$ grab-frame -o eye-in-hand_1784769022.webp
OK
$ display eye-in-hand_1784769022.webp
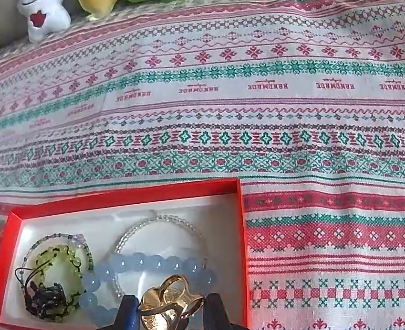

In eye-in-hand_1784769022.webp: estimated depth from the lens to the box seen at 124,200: 19 cm.
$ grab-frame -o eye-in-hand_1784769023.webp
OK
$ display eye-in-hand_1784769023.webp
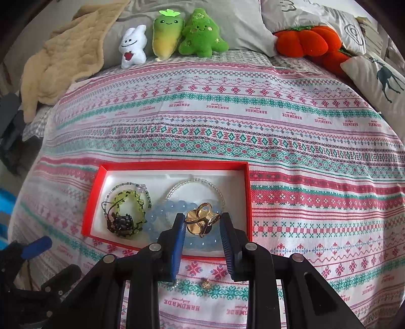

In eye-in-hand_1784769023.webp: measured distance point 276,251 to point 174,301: 13 cm.
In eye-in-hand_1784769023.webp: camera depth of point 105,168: 17 cm.
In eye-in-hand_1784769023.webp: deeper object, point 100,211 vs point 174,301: Point 100,211.
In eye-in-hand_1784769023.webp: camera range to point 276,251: 15 cm.
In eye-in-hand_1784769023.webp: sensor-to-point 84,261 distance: 16 cm.
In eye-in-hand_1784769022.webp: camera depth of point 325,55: 29 cm.
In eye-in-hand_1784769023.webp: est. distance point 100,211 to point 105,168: 6 cm.
